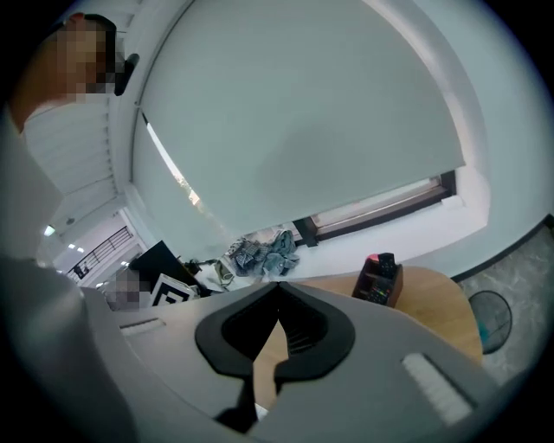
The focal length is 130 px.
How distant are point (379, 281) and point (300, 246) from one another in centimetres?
73.6

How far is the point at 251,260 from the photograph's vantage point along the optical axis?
814mm

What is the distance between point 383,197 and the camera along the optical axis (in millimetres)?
716

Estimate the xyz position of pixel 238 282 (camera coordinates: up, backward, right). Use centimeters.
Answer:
(-59.2, -110.4, -36.2)

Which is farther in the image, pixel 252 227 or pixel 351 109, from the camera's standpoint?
pixel 252 227

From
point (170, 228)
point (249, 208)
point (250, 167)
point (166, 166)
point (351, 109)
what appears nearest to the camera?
point (351, 109)

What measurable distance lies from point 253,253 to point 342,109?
0.90 meters

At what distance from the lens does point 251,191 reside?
830 millimetres

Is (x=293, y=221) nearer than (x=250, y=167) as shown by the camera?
No

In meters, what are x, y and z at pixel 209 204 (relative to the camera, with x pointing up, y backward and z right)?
(0.122, -1.075, -0.600)

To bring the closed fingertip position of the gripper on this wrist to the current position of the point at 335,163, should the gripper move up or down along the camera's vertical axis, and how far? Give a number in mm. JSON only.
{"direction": "up", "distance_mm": 299}

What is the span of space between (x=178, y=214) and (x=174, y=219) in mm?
235

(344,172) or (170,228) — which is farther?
(170,228)

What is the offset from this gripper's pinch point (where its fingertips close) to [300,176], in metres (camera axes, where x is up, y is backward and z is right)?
(0.266, -0.539, 0.125)

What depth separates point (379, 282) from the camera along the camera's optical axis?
24.5 centimetres

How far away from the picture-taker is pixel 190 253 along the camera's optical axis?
1.90 meters

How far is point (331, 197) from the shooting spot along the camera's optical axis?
627 mm

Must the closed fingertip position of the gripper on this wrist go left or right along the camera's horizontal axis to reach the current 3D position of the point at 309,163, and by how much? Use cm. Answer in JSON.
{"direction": "right", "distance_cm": 15.9}

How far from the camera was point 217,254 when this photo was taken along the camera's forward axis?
5.085 ft

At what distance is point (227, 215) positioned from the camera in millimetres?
1066

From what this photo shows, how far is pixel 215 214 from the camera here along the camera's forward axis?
3.634 ft

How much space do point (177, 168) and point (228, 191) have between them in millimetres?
663

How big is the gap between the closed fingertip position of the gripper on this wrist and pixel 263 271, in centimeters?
80.6

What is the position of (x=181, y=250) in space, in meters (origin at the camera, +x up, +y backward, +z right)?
(-0.592, -2.047, -1.774)

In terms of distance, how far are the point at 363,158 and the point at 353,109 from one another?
0.21 meters

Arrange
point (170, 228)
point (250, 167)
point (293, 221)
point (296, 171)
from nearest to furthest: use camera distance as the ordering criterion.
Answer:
point (296, 171), point (250, 167), point (293, 221), point (170, 228)

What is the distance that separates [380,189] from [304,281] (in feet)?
1.82
